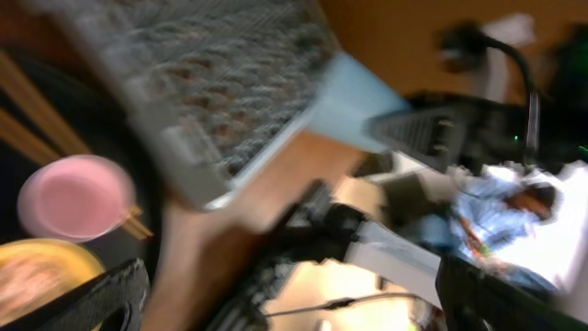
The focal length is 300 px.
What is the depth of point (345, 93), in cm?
27.3
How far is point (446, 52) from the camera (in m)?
0.282
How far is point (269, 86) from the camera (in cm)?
62.3
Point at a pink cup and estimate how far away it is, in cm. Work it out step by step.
Position in the image: (76, 196)
Edge pixels: (76, 155), (76, 242)
Size in the image = 242 − 155 = 87 px
Physical size ≈ 8.5 cm
Depth = focal length × physical size / size in the image = 300 × 8.5 / 87 = 29.3 cm
